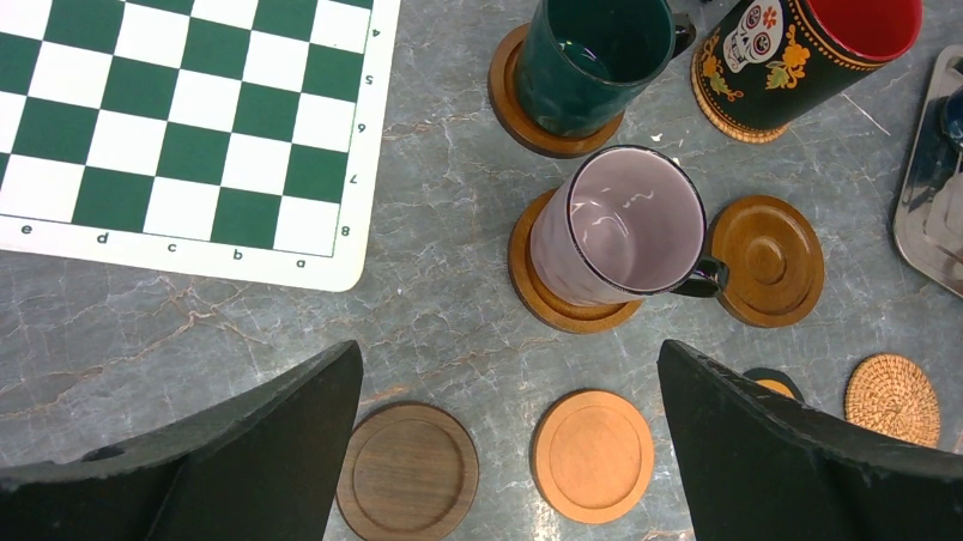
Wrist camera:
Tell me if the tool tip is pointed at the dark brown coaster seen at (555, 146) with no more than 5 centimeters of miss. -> No
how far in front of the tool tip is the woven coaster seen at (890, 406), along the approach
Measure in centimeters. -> 11.8 centimeters
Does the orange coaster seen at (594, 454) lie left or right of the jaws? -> Right
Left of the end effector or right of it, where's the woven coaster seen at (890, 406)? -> Right
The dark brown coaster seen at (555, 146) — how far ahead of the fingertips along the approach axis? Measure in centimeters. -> 24.4 centimeters
